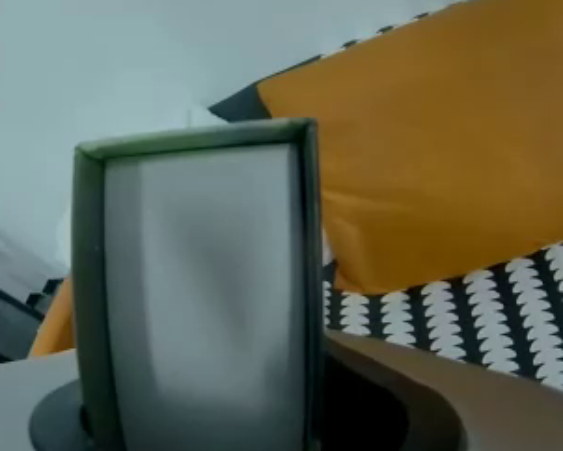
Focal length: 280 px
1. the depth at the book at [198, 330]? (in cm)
~7.8cm
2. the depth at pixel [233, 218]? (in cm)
~7.7cm
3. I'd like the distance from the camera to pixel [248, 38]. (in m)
~0.432m
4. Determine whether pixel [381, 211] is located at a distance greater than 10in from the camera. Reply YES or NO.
YES
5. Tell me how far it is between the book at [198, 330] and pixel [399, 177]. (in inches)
~14.0in
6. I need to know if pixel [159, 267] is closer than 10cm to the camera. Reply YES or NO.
YES
